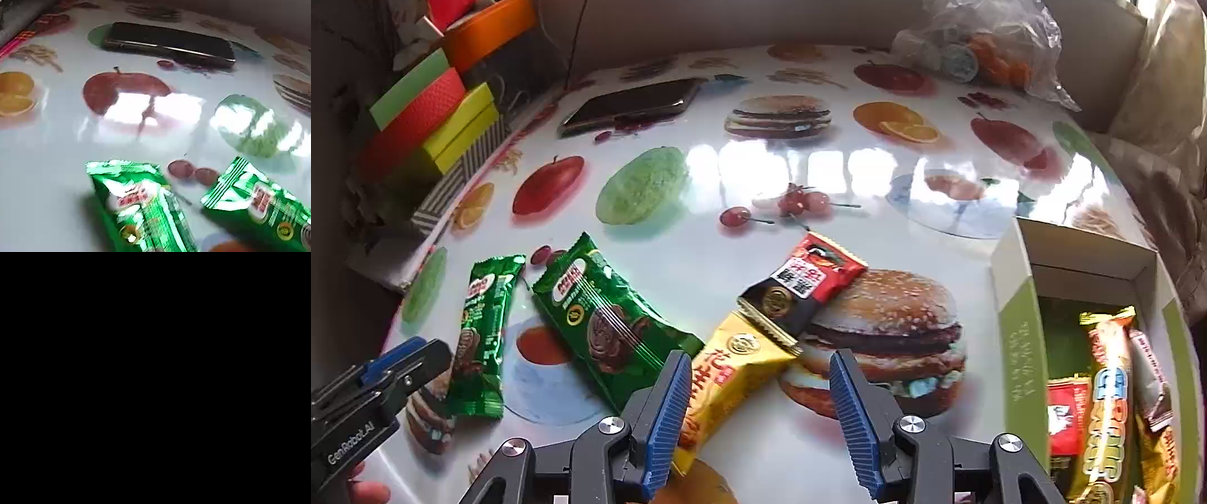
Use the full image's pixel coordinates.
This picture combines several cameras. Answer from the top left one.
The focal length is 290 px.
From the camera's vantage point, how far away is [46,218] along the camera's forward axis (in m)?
0.166

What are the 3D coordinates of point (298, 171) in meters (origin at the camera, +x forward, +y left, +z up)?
(0.235, -0.126, -0.035)

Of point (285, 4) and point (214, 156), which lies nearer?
point (214, 156)

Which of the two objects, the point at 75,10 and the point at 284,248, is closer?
the point at 284,248

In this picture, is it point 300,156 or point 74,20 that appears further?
point 74,20

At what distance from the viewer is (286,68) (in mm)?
403

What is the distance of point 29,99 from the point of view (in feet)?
0.830

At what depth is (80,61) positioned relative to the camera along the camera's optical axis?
315 millimetres

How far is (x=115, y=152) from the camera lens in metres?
0.216

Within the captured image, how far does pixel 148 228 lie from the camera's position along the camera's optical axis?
0.149 meters

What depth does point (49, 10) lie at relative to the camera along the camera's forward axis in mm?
447

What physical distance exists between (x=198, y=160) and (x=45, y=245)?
0.128 meters

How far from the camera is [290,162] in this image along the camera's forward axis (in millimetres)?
241

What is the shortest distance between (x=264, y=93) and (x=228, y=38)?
0.502 feet

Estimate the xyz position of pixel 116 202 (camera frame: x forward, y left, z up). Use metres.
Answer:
(0.159, 0.022, -0.042)

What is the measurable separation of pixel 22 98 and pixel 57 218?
0.135 m

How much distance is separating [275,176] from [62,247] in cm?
17.2

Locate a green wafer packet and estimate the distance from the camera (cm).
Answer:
(148, 244), 14.1 cm
